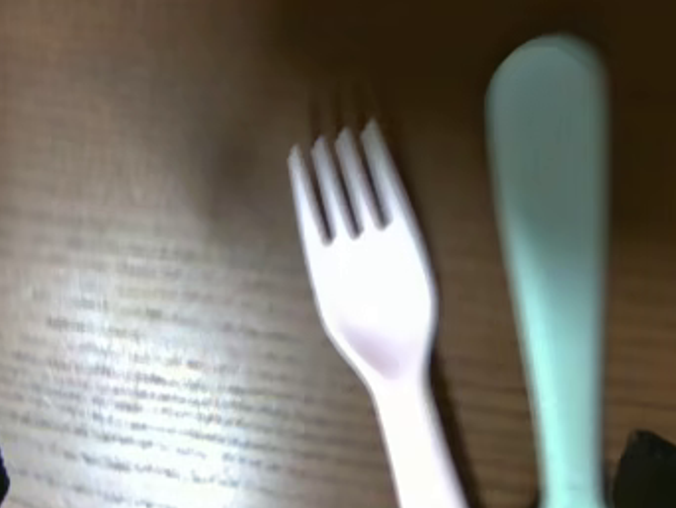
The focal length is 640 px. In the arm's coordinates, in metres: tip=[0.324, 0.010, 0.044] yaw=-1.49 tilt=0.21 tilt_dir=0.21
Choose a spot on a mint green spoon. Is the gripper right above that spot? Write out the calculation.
Mint green spoon: pixel (548, 87)
Going straight down, the gripper lands at: (306, 335)
Gap right in the image ≈ 0.050 m
Gap up in the image ≈ 0.057 m
Image right, in the arm's axes = (cos(yaw), sin(yaw)) = (cos(-1.49), sin(-1.49)) = (0.081, -0.997)
Image up, in the arm's axes = (-sin(yaw), cos(yaw)) = (0.997, 0.081)
Move = gap right × image right + gap up × image up = 0.050 × (0.081, -0.997) + 0.057 × (0.997, 0.081) = (0.061, -0.045) m
New position = tip + move = (0.324, 0.010) + (0.061, -0.045) = (0.385, -0.035) m
Distance to move = √(0.061² + (-0.045)²) = 0.076 m
Lined up (within 0.02 m)? 0.076 ≥ 0.02, so no
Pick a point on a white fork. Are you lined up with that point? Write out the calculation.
White fork: pixel (368, 263)
Going straight down, the gripper lands at: (306, 335)
Gap right in the image ≈ 0.014 m
Gap up in the image ≈ 0.019 m
Image right, in the arm's axes = (cos(yaw), sin(yaw)) = (cos(-1.49), sin(-1.49)) = (0.081, -0.997)
Image up, in the arm's axes = (-sin(yaw), cos(yaw)) = (0.997, 0.081)
Move = gap right × image right + gap up × image up = 0.014 × (0.081, -0.997) + 0.019 × (0.997, 0.081) = (0.020, -0.012) m
New position = tip + move = (0.324, 0.010) + (0.020, -0.012) = (0.344, -0.002) m
Distance to move = √(0.020² + (-0.012)²) = 0.023 m
Lined up (within 0.02 m)? 0.023 ≥ 0.02, so no
